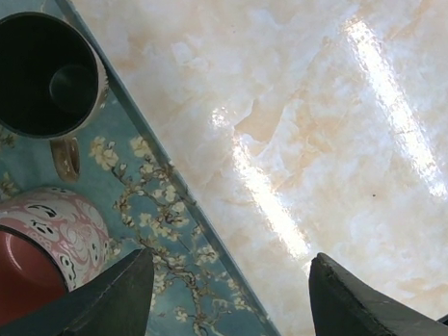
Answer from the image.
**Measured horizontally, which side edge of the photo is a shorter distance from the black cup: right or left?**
Left.

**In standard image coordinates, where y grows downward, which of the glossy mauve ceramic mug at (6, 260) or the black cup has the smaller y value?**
The black cup.

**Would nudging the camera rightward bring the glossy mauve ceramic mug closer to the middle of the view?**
No.

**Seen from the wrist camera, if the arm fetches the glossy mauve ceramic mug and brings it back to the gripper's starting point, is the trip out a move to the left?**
Yes.

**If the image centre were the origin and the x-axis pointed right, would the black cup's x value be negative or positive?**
Negative.

